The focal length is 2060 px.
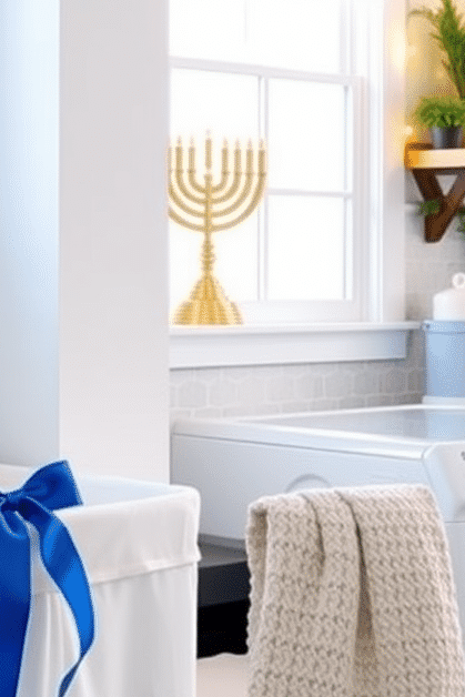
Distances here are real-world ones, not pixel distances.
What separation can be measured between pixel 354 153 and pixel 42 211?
1.35 m

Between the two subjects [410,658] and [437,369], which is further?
[437,369]

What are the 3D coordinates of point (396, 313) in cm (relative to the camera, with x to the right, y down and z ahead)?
(35, -8, 442)

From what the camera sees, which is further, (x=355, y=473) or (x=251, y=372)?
(x=251, y=372)

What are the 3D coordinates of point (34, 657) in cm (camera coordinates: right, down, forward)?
(-23, 37, 244)

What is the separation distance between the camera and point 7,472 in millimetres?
3057

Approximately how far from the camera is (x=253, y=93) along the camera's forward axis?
4176 mm

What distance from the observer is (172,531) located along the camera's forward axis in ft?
8.63

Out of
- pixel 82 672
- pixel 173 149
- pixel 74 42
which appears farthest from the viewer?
pixel 173 149

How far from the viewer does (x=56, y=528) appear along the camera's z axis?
2421 mm

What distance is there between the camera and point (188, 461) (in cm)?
356

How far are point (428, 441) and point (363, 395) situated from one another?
3.60 ft

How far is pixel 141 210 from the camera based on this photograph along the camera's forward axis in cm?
323

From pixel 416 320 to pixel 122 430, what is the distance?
141 centimetres

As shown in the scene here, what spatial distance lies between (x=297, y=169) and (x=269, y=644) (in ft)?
5.43

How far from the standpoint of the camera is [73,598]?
7.97 ft

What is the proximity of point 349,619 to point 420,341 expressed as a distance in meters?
1.68

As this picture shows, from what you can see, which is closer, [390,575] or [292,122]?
[390,575]

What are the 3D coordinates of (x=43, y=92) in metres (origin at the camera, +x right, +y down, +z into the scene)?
(-0.29, -0.39, 3.13)

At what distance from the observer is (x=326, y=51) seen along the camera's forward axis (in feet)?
14.2

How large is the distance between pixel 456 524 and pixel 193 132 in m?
1.26

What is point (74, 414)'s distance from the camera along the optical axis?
10.4ft

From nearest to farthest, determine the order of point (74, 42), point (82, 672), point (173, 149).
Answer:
1. point (82, 672)
2. point (74, 42)
3. point (173, 149)
